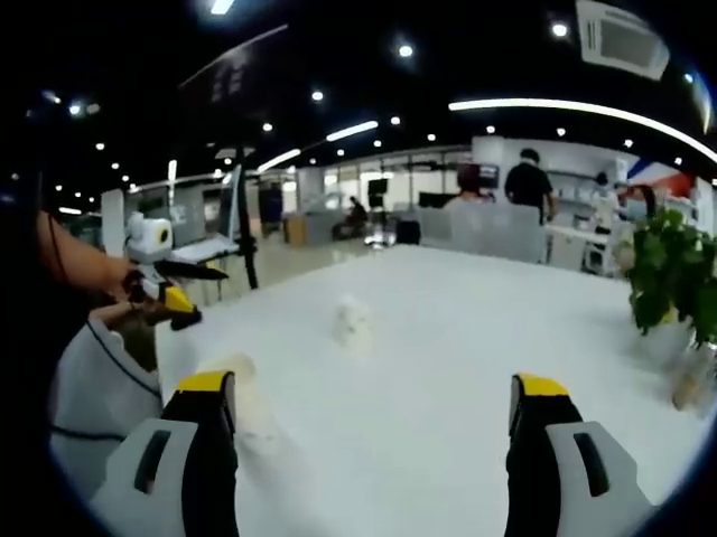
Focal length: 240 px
> Looking at this photo, what's the depth of pixel (x=489, y=188) in metres?
2.7 m
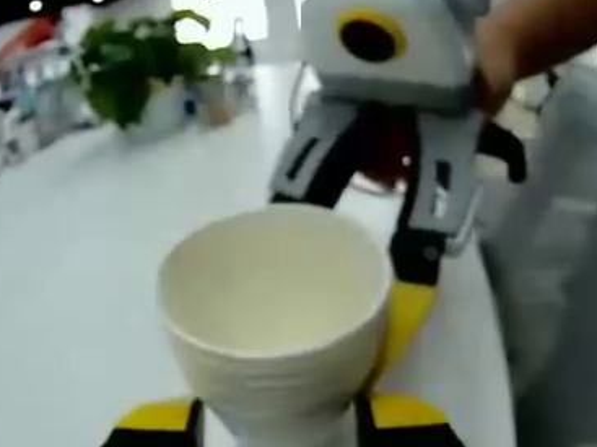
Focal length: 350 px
> Looking at this photo, what's the depth of pixel (x=168, y=190) in metres?
0.4 m
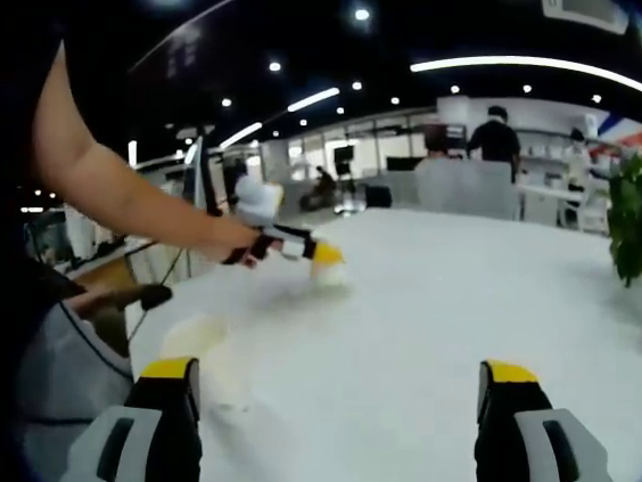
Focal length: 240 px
> Looking at this photo, what's the depth of pixel (x=414, y=385) in metres?
0.2 m
